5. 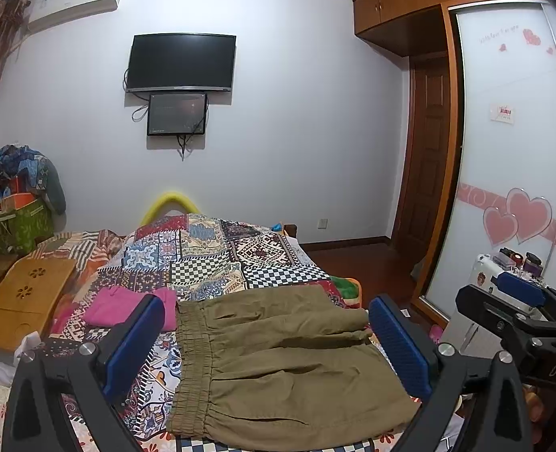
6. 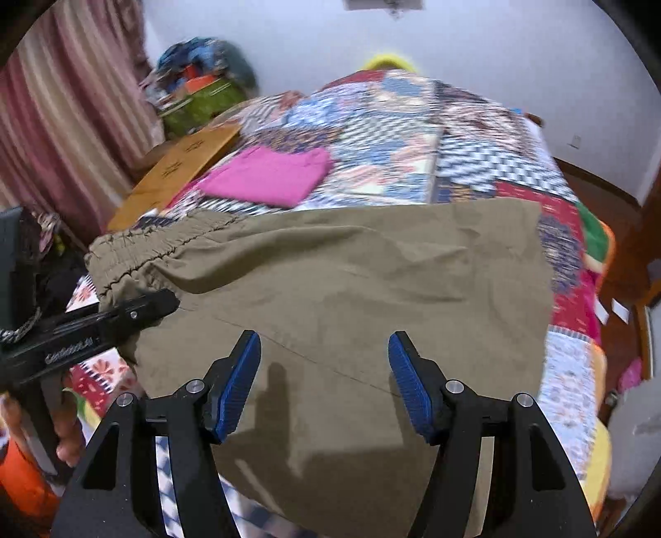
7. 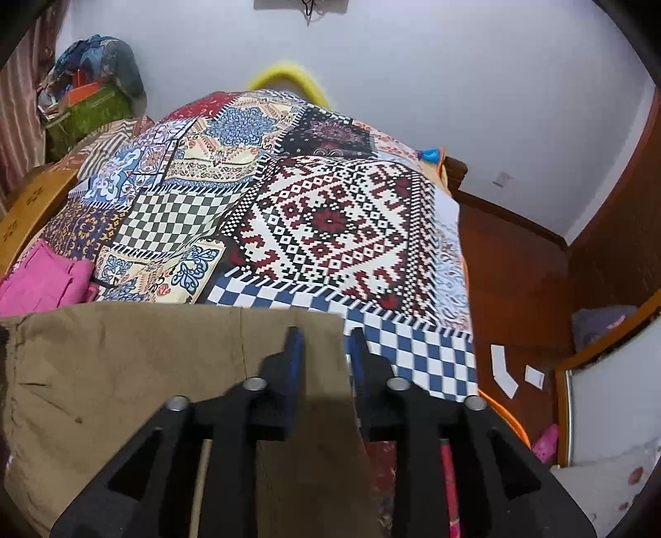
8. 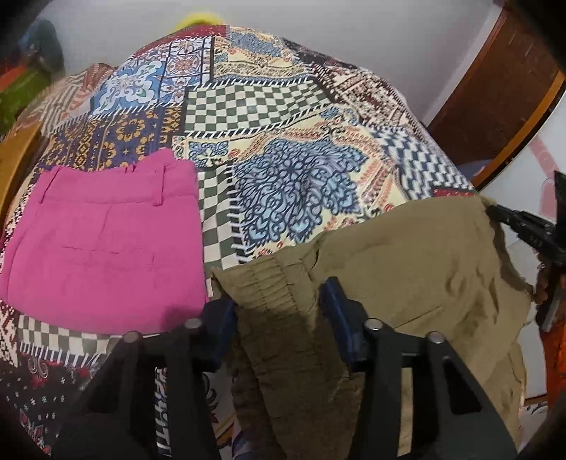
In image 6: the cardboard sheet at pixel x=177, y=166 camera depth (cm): 68.9
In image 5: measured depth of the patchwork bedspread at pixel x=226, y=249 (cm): 83.9
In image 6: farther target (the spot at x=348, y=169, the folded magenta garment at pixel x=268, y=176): folded magenta garment at pixel x=268, y=176
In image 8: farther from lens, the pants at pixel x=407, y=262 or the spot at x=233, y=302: pants at pixel x=407, y=262
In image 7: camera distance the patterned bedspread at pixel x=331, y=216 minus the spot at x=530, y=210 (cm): -101.1
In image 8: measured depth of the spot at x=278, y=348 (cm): 9.7
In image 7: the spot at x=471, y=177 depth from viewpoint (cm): 121.8
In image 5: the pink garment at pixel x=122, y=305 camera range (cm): 50.3
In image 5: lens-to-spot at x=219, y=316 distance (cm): 49.0
